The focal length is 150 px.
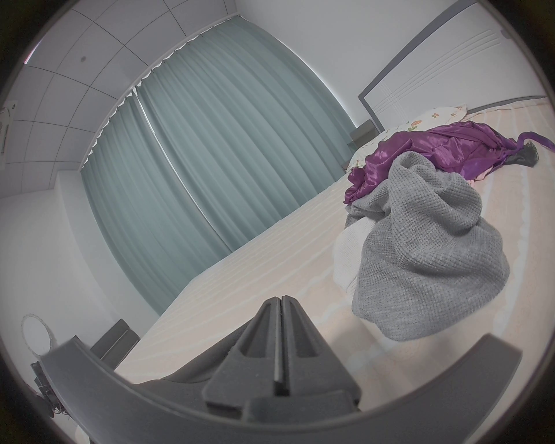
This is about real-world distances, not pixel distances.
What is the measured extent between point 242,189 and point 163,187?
0.868m

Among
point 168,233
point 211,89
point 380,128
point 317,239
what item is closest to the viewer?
point 317,239

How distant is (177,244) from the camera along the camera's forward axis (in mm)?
1431

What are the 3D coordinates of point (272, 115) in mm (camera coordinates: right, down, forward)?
(-46, -973, 1199)

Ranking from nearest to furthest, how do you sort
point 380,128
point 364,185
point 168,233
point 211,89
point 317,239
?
point 364,185, point 317,239, point 380,128, point 211,89, point 168,233

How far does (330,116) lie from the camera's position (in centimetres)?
123.2

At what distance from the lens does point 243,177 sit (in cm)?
130.7

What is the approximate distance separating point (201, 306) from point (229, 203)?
103.7 cm

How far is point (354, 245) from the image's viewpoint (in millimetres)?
203

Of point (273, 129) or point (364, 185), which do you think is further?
point (273, 129)

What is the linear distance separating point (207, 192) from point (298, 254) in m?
1.237

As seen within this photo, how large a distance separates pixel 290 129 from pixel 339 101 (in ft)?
1.900

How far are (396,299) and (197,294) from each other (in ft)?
2.464

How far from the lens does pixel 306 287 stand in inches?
9.72

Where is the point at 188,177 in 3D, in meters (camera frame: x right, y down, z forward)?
(-0.864, -0.426, 1.285)

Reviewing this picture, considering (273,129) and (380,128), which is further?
(273,129)

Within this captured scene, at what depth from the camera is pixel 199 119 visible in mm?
1166

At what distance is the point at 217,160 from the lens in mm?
1266

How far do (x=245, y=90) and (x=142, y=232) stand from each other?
1905 millimetres

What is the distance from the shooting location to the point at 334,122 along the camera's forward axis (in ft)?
4.103

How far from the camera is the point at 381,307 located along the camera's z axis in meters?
0.109

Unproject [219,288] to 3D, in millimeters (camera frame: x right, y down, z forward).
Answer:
(-216, 249, 511)

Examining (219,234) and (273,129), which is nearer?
(273,129)
